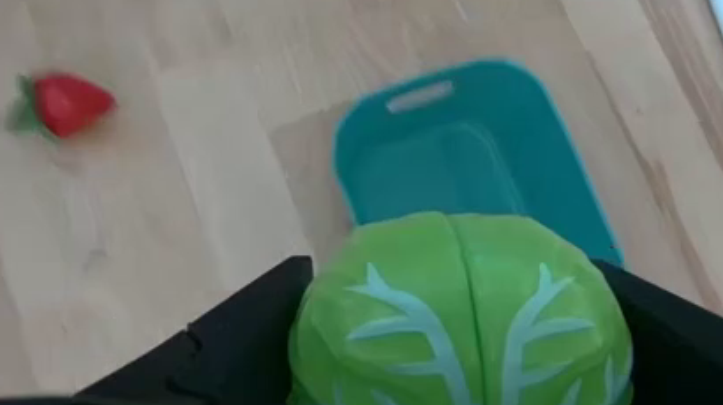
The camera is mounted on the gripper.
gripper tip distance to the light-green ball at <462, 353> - 3.9 centimetres
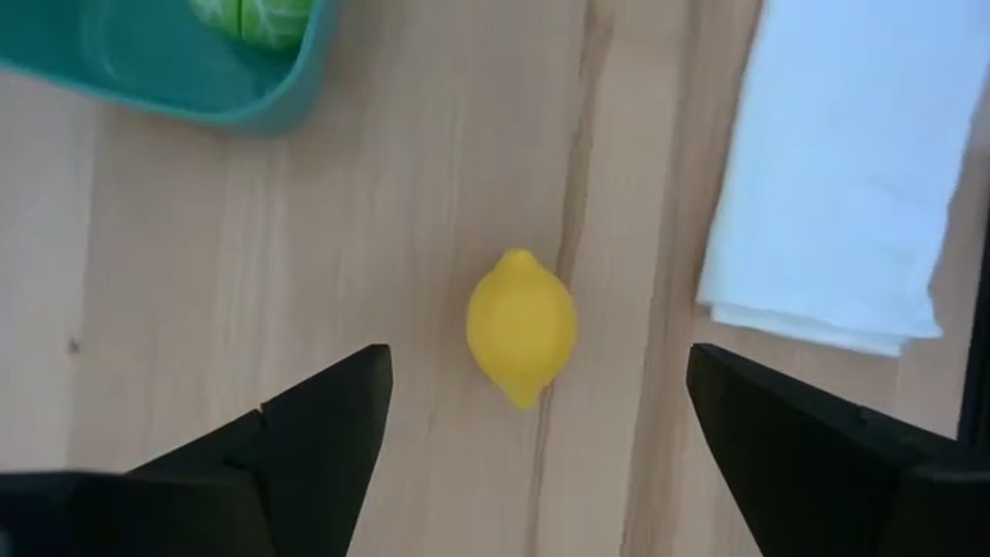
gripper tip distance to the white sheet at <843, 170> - 21.1 centimetres
